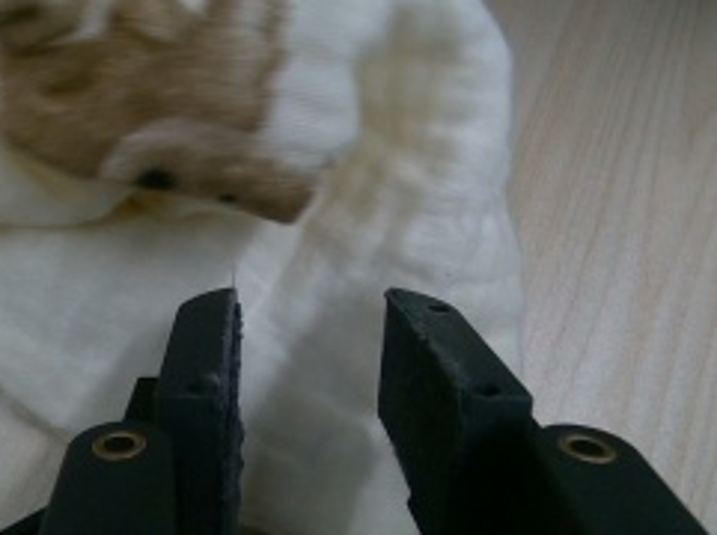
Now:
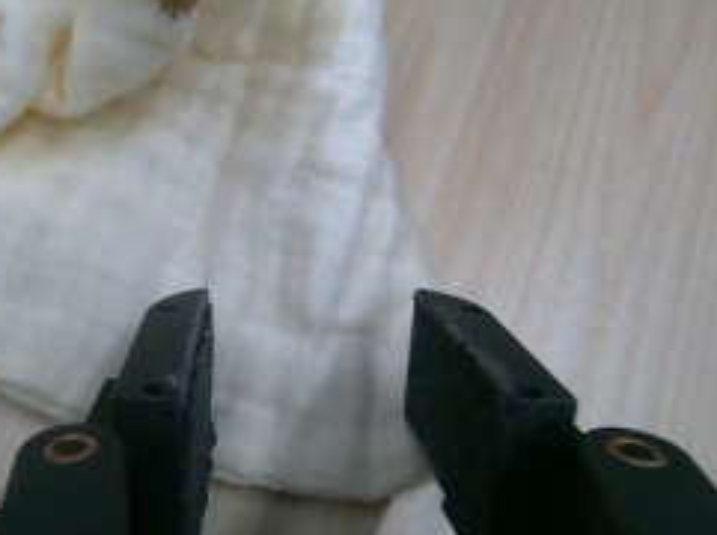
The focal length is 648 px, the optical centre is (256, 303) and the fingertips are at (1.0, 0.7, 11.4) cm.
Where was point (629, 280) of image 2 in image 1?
[668, 295]
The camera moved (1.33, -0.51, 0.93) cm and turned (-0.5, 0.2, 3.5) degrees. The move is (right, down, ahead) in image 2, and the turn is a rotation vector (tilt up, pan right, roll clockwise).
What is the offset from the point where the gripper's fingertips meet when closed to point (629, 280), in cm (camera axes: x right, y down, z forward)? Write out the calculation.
Same point in image 1: (668, 295)
Lens distortion: small
Without the rotation = (668, 295) rotated by (0.5, -0.2, -3.5) degrees = (664, 264)
Parallax in x = 664 - 629 = 35 px
Pixels from centre = 664 - 256 = 408 px
Depth = (focal length * move right - pixels from centre * move ahead) / parallax = (648 * 1.33 - 408 * 0.93) / 35 = (861.84 - 379.44) / 35 = 482.4 / 35 = 13.8 cm
Right of the camera = (x - centre x) * depth / focal length = (629 - 256) * 13.8 / 648 = 7.9 cm
Down from the camera = (y - centre y) * depth / focal length = (280 - 303) * 13.8 / 648 = -0.5 cm
From the fingertips = (right, down, depth) - fingertips = (7.9, -0.5, 13.8) - (1.0, 0.7, 11.4) = (6.9, -1.2, 2.4) cm
Between the fingers? no
